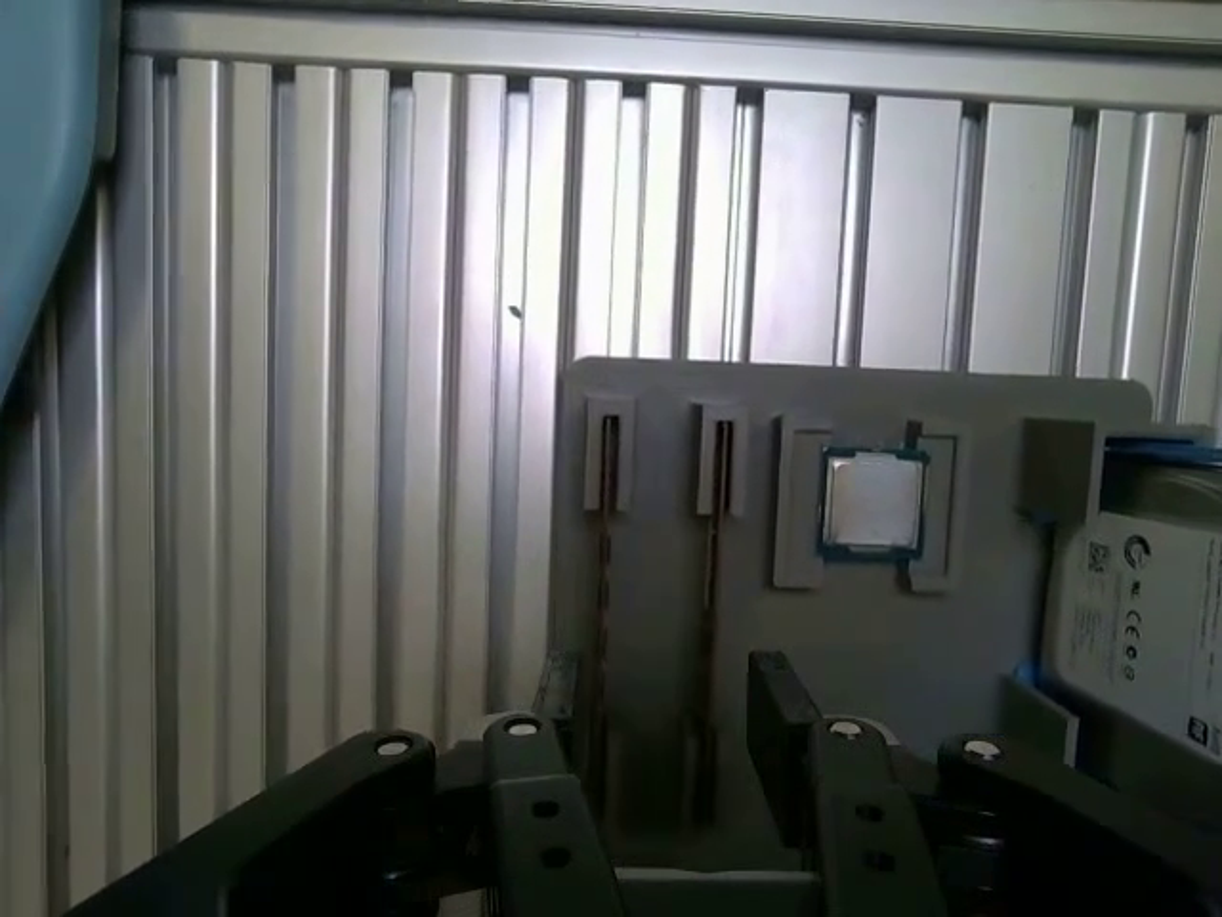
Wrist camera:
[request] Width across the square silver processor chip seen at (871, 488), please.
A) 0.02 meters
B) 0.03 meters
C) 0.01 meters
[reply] B
